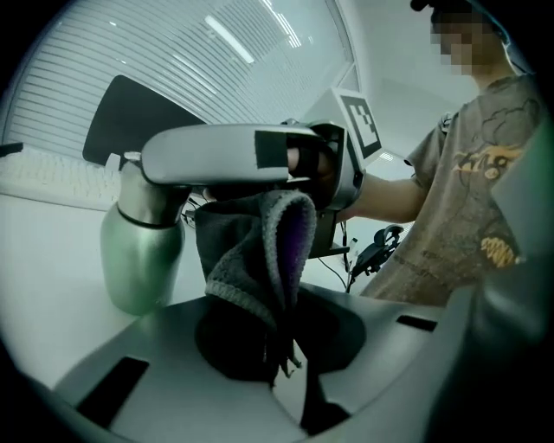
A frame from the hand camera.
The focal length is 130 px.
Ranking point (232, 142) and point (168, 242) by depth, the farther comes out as point (168, 242).
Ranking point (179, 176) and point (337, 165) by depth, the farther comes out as point (337, 165).
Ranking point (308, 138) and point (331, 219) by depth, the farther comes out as point (331, 219).
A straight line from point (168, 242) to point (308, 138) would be 12 centimeters long.
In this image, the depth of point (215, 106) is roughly 36 centimeters.
